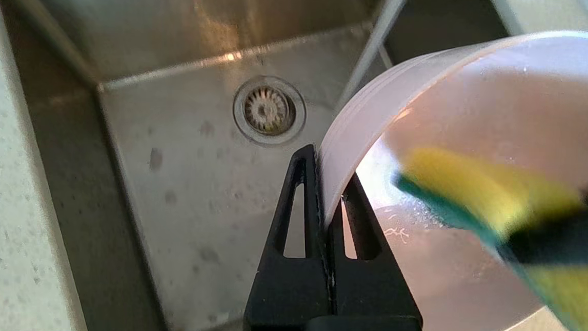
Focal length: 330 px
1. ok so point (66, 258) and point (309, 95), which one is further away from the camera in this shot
point (309, 95)
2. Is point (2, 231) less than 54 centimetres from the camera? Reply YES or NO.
YES
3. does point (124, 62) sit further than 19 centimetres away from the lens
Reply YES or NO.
YES
